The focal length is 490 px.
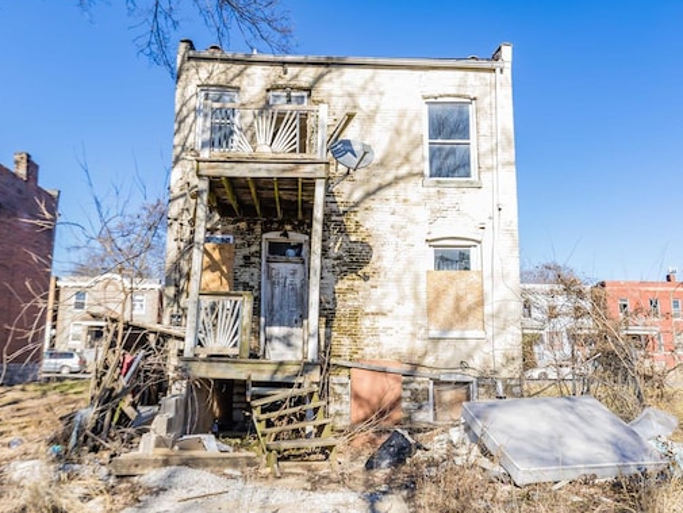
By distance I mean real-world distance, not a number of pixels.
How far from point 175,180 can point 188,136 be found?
1054mm

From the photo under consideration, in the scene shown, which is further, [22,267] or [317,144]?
[22,267]

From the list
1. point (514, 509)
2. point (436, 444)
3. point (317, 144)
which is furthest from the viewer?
point (317, 144)

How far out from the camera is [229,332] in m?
8.15

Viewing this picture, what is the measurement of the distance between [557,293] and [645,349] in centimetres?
173

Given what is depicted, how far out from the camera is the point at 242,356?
8.02 meters

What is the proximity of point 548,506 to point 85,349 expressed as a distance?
31.2 m

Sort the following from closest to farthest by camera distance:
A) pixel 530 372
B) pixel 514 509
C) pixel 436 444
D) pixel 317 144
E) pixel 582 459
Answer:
pixel 514 509, pixel 582 459, pixel 436 444, pixel 317 144, pixel 530 372

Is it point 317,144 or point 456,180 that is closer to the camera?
point 317,144

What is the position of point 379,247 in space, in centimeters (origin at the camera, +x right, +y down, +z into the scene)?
(82, -21, 1081)

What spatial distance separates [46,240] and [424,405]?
18223 millimetres

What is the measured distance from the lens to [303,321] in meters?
10.5

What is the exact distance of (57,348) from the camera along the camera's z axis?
1231 inches

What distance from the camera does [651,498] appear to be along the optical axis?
4487 mm

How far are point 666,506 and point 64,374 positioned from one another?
2818 centimetres

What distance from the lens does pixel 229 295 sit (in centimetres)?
828

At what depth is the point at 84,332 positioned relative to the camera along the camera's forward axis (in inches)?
1258

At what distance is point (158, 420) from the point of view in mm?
6807

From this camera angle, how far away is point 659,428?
7.02 m

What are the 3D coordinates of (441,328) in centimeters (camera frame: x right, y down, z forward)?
(213, 152, 1061)

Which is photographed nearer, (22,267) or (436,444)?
(436,444)

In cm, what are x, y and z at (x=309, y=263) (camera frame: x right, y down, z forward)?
(-71, 14, 1067)

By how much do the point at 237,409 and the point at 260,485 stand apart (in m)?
4.47
